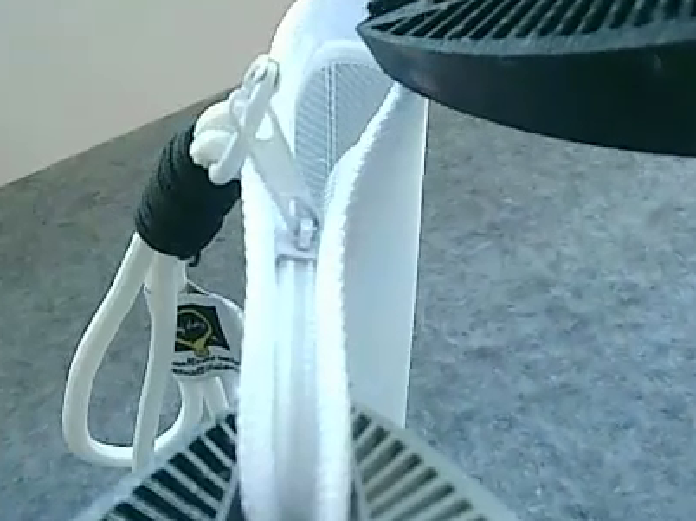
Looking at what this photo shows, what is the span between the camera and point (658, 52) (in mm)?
94

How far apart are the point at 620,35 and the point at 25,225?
0.454 metres

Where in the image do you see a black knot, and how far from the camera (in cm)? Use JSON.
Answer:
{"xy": [177, 201], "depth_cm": 14.1}

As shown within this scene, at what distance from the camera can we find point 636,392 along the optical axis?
0.326 meters

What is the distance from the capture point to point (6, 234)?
19.05 inches

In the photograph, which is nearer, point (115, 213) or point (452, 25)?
point (452, 25)

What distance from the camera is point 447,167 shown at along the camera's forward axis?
45.2 centimetres

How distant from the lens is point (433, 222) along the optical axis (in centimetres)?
42.1

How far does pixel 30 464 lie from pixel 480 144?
0.296 meters

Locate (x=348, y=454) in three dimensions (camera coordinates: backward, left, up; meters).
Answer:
(-0.110, 0.000, -0.027)

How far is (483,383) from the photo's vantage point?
1.121ft

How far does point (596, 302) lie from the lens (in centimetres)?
36.3

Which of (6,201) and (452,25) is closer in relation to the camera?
(452,25)

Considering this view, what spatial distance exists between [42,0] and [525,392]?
0.374 meters

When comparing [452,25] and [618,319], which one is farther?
[618,319]

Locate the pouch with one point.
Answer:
(383, 253)

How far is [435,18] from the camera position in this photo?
13.1 cm

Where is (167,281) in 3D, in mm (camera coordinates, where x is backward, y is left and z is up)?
(-156, 36, -4)

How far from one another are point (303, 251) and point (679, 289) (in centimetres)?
28.1
